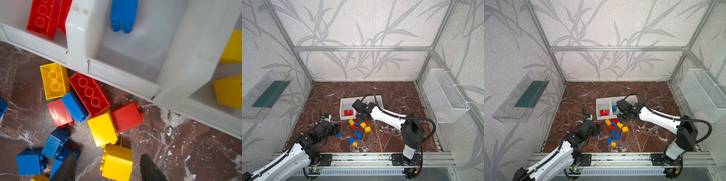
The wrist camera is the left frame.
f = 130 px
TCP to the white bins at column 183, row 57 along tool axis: 6.8 centimeters.
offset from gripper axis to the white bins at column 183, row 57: Right 8.2 centimeters; up 5.5 centimeters.
